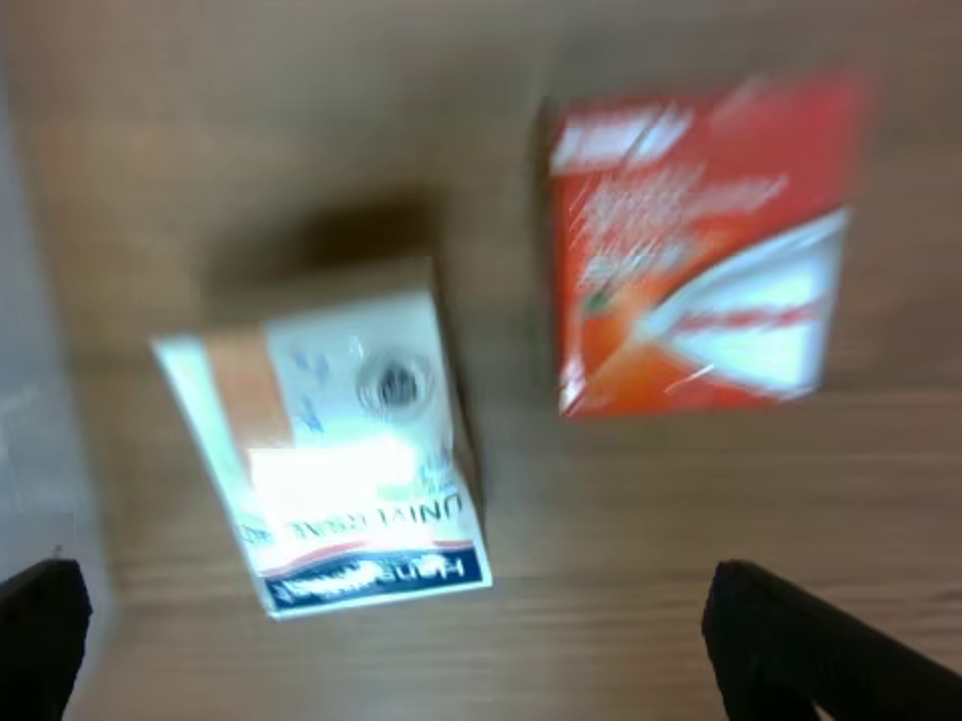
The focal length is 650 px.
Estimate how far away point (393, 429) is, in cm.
18.1
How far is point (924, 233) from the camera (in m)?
0.187
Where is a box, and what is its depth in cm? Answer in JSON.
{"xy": [698, 181], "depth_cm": 15.5}
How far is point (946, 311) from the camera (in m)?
0.197
